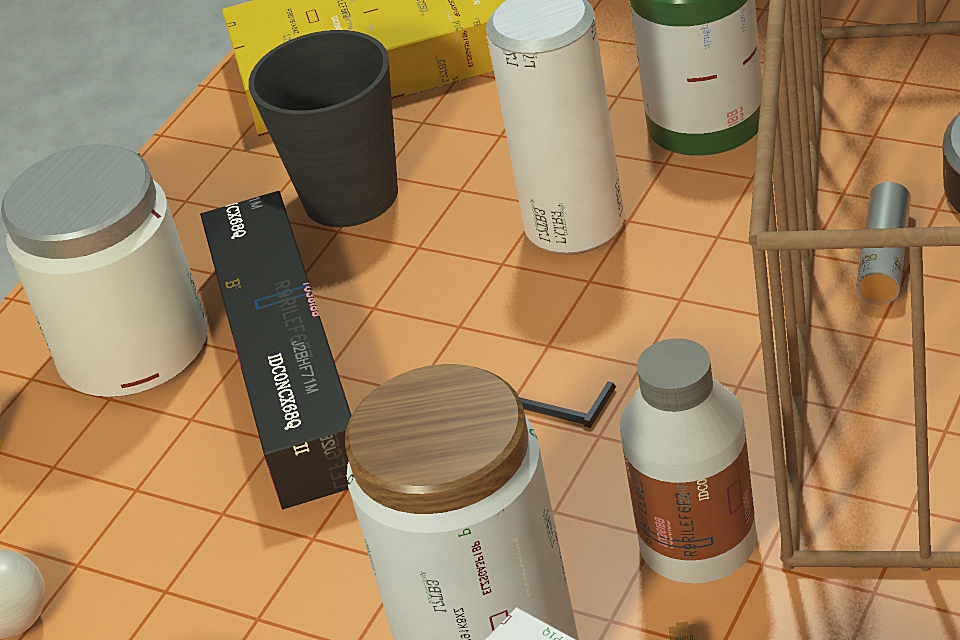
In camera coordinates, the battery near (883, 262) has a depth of 996 millimetres.
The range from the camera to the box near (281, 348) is 994 millimetres.
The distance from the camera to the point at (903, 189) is 1038 millimetres.
